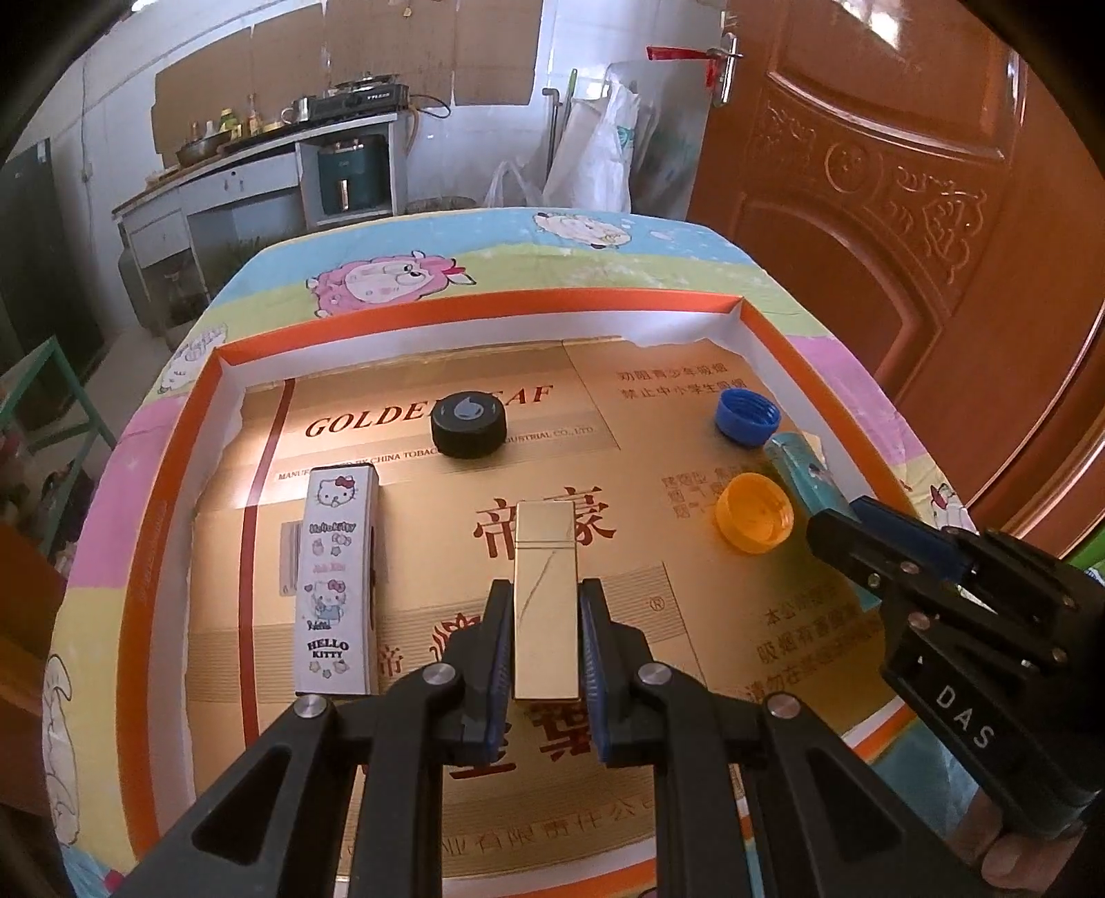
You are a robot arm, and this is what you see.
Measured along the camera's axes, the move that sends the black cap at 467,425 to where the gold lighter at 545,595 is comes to 0.029 metres to the right, 0.052 metres down and 0.040 metres back.
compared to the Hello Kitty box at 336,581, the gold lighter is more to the right in this shot.
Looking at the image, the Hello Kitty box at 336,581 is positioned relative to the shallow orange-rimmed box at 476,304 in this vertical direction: down.
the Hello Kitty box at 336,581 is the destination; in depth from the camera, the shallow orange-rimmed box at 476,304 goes closer
